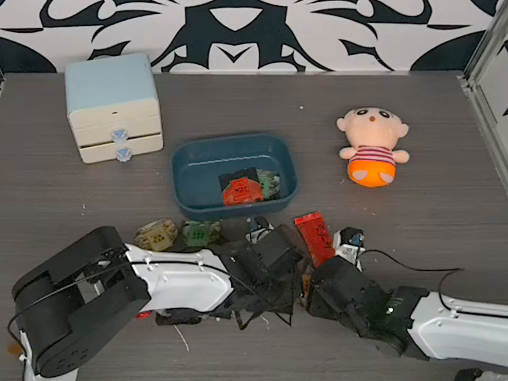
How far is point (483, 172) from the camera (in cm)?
105.9
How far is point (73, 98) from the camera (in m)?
0.970
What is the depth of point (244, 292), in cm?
64.9
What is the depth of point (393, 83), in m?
1.249
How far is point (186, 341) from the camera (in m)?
0.841
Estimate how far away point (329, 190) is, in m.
1.027
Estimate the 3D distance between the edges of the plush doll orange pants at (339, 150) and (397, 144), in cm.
11.7
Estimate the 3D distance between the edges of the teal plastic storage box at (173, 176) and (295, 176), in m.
0.248
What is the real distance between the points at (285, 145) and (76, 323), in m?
0.633
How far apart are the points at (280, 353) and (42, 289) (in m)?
0.487
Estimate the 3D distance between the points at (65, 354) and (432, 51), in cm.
108.8
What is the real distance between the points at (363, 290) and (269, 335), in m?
0.239
